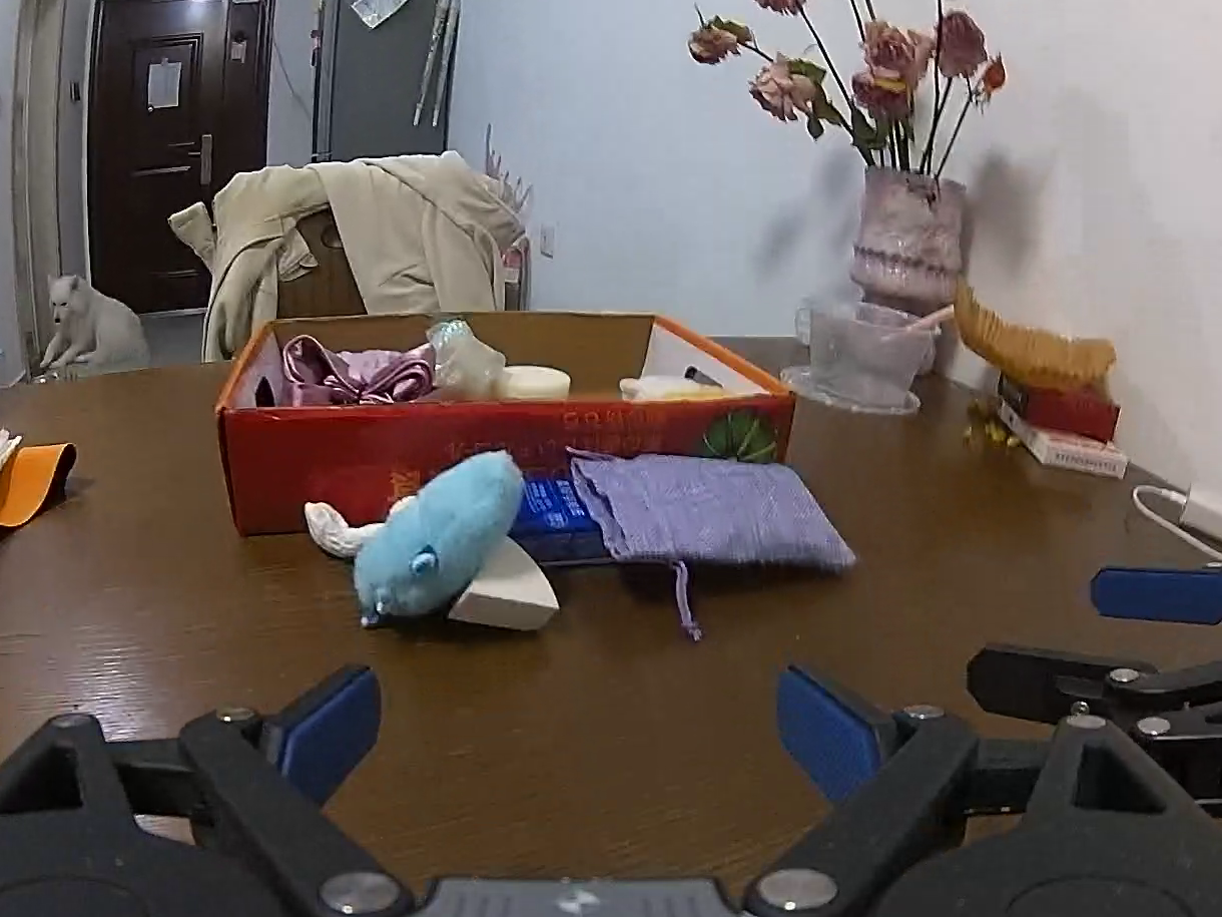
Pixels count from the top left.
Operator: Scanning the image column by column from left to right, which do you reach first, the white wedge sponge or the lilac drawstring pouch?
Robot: The white wedge sponge.
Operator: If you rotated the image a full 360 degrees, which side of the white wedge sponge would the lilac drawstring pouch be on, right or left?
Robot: Right.
